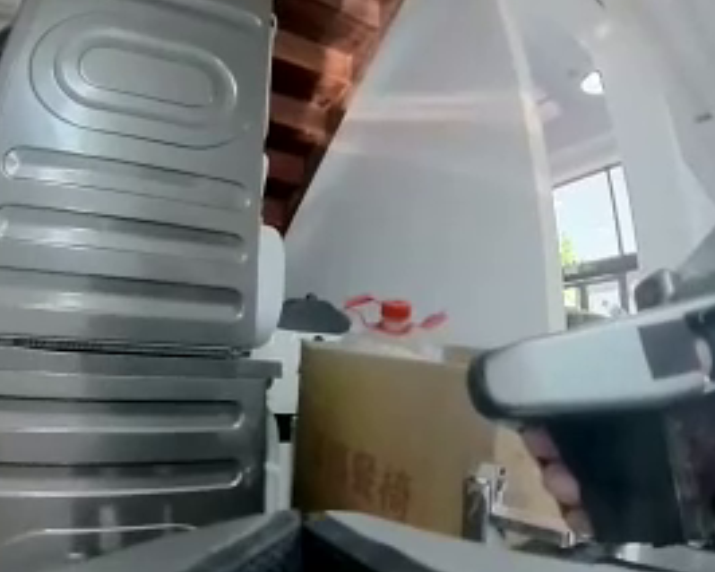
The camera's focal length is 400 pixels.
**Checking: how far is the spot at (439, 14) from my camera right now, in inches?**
Approx. 60.6 in.

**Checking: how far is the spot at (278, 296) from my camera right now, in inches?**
Approx. 28.4 in.

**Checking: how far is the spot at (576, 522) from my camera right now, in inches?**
Approx. 6.5 in.

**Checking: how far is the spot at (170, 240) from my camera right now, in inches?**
Approx. 23.1 in.

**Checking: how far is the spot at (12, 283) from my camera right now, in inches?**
Approx. 17.4 in.

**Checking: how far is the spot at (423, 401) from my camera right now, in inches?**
Approx. 25.2 in.

